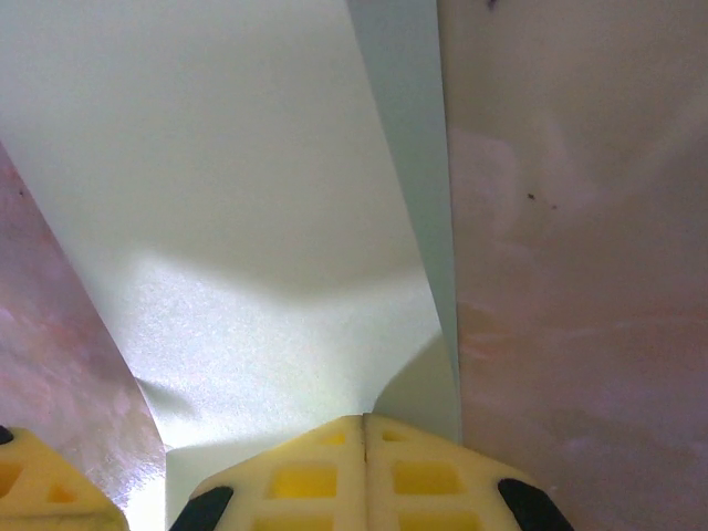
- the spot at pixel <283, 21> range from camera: 75 mm.
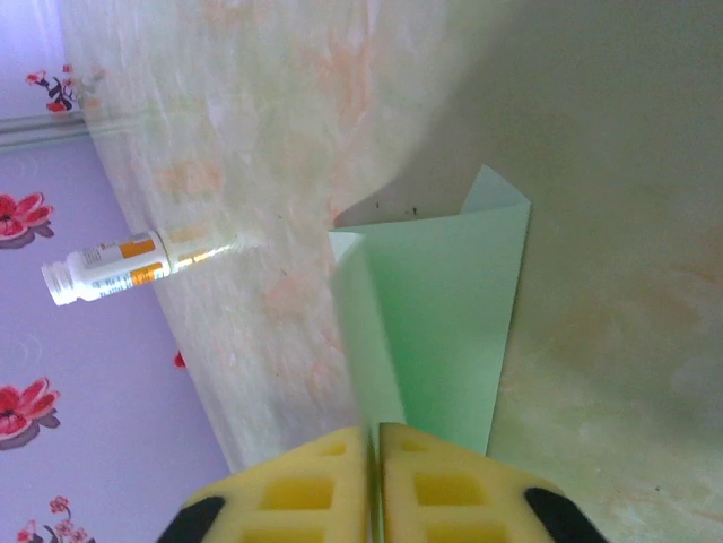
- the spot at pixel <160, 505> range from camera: 632 mm.
